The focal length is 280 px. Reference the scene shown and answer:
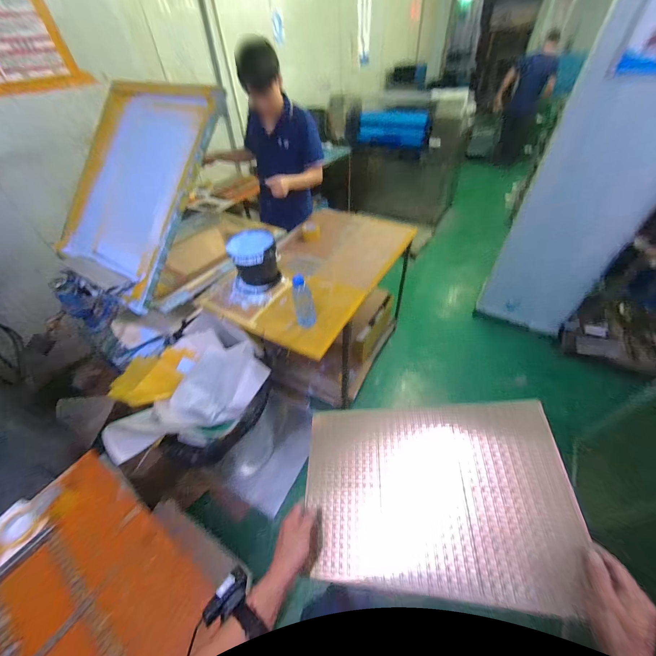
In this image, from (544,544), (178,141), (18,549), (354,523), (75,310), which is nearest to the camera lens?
(544,544)

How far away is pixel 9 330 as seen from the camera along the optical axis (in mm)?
1602

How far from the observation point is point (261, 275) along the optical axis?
1300 mm

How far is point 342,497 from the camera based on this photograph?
0.571m

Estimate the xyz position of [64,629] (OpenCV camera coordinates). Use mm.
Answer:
(-618, 707, 646)

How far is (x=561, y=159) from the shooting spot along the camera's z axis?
145.6 centimetres

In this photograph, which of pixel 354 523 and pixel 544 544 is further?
pixel 354 523

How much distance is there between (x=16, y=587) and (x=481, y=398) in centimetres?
217.5

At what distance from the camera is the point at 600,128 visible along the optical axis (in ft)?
4.201

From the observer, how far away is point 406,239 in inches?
57.94

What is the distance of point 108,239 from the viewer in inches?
53.08

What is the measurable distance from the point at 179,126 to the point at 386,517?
1.946 meters

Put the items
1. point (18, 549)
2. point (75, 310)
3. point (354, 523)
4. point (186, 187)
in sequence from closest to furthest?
point (354, 523) < point (18, 549) < point (186, 187) < point (75, 310)

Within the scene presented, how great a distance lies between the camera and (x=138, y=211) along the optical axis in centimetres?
140.6

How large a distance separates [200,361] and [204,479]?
0.592 m

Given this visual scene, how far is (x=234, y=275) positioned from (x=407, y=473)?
1110 millimetres

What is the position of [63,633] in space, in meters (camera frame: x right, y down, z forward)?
(-0.617, 0.711, 0.643)

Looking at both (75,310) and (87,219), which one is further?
(87,219)

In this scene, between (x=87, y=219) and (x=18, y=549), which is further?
(x=87, y=219)

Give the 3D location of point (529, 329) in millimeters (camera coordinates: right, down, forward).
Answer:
(1494, 12, 2040)

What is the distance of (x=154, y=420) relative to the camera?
3.490 feet

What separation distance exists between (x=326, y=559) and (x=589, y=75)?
207.9 centimetres

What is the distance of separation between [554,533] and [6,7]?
9.216 ft
